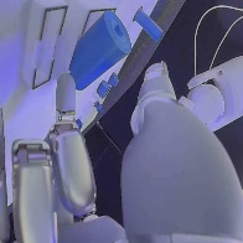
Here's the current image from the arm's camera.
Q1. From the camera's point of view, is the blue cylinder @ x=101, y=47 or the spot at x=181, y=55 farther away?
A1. I think the spot at x=181, y=55.

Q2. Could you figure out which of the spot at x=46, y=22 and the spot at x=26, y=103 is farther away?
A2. The spot at x=26, y=103, I'd say.

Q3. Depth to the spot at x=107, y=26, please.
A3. About 4.2 inches.

